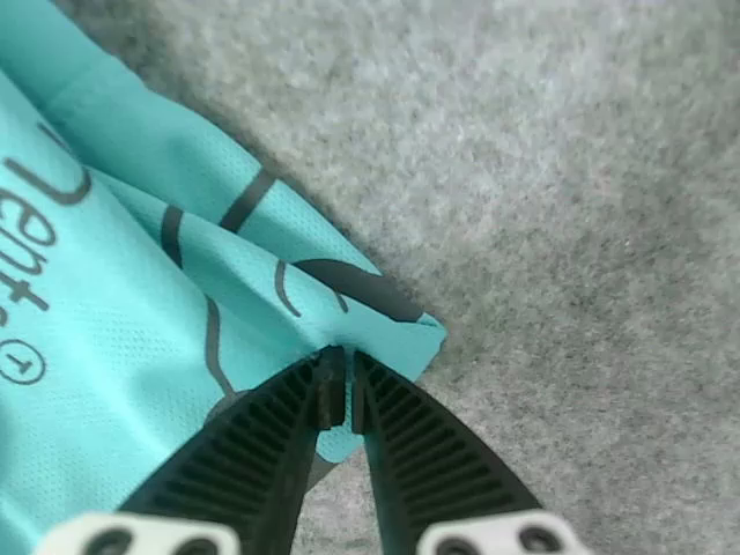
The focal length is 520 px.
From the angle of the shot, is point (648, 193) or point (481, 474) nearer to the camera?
point (481, 474)

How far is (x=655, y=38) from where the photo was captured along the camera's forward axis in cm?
13.2

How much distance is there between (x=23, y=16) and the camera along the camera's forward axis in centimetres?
11.2

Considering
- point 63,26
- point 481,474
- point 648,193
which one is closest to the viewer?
point 481,474

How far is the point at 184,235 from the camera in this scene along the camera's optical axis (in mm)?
124

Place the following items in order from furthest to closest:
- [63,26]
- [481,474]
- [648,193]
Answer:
[648,193], [63,26], [481,474]

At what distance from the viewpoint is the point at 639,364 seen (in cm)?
15.8

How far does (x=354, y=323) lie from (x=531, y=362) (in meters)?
0.059

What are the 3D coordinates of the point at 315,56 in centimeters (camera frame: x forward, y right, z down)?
(12.9, -1.2, -5.3)

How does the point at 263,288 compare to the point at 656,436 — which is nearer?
the point at 263,288

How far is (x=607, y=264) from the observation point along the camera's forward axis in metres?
0.148

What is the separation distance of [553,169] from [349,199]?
5.5 centimetres

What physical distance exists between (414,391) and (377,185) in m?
0.056

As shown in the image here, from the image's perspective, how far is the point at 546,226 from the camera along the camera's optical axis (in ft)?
0.472

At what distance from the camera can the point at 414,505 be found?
83mm

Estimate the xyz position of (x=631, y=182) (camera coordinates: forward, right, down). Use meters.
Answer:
(0.141, 0.071, -0.024)

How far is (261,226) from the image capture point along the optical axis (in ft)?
0.425

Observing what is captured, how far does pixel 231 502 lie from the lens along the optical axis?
0.270 ft

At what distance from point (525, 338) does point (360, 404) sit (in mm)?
61

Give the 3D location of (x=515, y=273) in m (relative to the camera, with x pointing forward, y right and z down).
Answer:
(0.148, 0.042, 0.000)

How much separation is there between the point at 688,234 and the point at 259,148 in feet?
0.390

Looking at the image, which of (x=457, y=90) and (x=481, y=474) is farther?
(x=457, y=90)

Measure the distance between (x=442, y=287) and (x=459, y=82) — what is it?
0.054m
